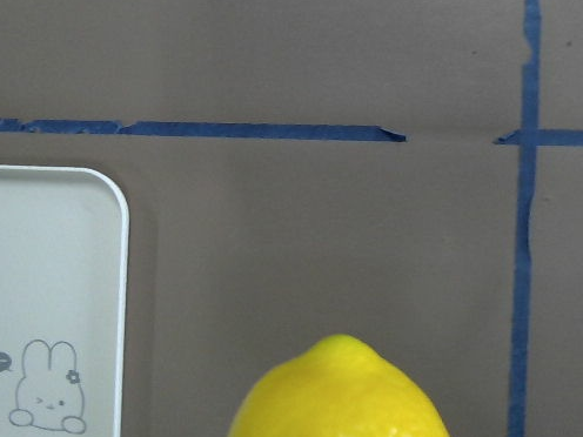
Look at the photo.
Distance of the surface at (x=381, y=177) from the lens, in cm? approx. 34.7 cm
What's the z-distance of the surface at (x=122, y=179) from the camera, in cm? approx. 37.8 cm
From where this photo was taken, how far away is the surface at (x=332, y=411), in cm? approx. 13.6 cm
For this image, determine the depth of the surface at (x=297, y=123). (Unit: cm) approx. 35.6 cm
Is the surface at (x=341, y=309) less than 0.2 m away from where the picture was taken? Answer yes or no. no
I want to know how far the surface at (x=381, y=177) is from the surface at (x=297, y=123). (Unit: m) approx. 0.065 m
